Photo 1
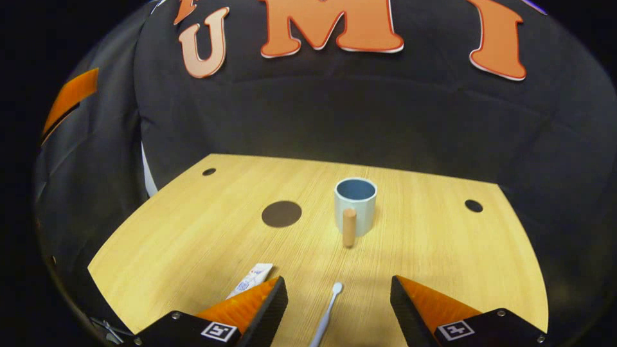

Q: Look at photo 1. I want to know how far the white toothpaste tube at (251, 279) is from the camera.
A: Its depth is about 10.2 in.
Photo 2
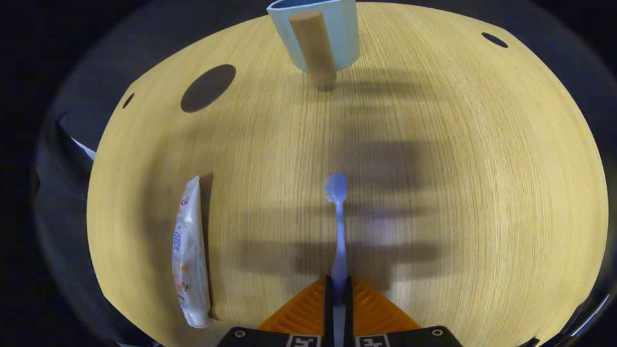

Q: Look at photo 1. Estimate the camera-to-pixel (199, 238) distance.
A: Somewhere near 14.7 in.
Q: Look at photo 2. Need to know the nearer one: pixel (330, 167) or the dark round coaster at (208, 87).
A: Pixel (330, 167), it seems.
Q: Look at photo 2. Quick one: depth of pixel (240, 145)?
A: Maybe 7.2 in.
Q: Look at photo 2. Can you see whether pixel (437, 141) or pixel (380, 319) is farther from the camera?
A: That would be pixel (437, 141).
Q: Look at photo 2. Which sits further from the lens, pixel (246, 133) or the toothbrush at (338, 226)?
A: Farther: pixel (246, 133)
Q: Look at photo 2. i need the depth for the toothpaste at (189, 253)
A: About 5.5 in.
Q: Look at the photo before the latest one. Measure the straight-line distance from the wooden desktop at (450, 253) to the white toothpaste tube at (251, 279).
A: About 13.6 in apart.
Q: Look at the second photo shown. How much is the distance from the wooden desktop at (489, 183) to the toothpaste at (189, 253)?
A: roughly 10.1 in
